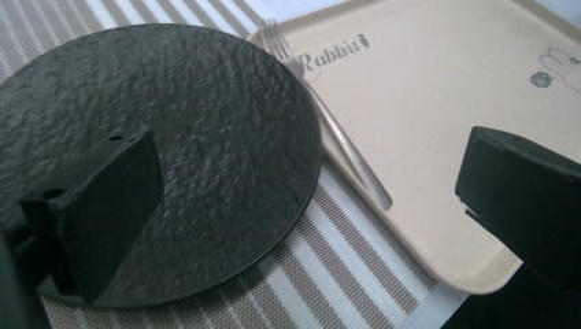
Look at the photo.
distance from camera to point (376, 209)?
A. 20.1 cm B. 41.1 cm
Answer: A. 20.1 cm
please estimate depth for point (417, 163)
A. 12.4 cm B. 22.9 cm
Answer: B. 22.9 cm
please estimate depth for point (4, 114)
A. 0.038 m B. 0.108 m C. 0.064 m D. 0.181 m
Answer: D. 0.181 m
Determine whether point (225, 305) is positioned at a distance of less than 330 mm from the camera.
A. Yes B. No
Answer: A. Yes
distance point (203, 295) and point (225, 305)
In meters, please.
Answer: 0.013 m
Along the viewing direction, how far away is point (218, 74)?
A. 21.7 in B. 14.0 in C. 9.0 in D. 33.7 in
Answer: C. 9.0 in
